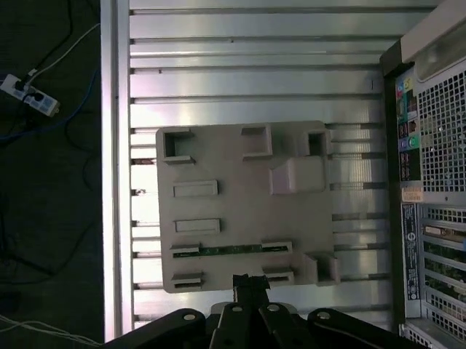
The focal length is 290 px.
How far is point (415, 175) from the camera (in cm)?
33.1
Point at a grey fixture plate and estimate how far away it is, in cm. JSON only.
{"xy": [233, 155], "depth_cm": 36.5}
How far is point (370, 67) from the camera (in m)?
0.383
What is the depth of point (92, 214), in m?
1.176
